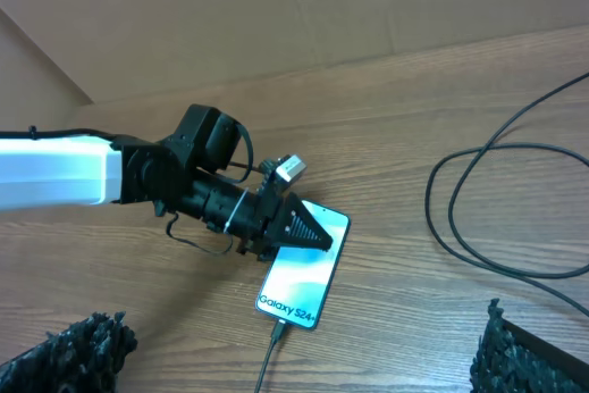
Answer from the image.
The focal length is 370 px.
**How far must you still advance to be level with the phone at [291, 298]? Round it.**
~30cm

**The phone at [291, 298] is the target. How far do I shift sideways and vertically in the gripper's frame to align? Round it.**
left by 2cm; down by 23cm

